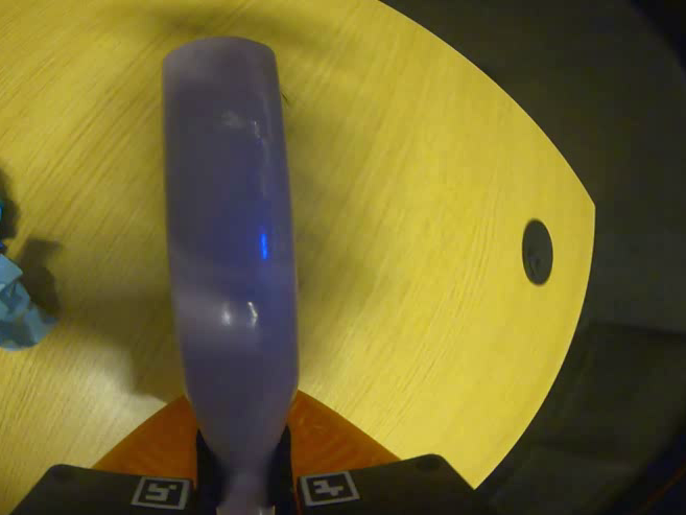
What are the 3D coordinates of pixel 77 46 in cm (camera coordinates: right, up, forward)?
(-11.2, 11.7, 8.9)

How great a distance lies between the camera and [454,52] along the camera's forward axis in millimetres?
180

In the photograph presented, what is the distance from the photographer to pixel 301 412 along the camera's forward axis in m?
0.10

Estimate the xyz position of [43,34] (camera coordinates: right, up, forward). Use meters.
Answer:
(-0.133, 0.131, 0.078)

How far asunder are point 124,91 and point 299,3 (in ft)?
0.36

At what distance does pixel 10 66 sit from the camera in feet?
0.24

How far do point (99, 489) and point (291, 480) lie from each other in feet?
0.16

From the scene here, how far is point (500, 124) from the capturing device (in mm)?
197

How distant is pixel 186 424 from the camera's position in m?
0.09

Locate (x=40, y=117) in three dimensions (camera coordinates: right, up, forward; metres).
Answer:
(-0.123, 0.071, 0.087)

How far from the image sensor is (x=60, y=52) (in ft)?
0.28

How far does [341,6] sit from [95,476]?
253mm

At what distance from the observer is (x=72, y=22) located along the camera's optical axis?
84 mm

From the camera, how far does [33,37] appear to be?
7.6cm

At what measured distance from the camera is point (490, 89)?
19.4 cm
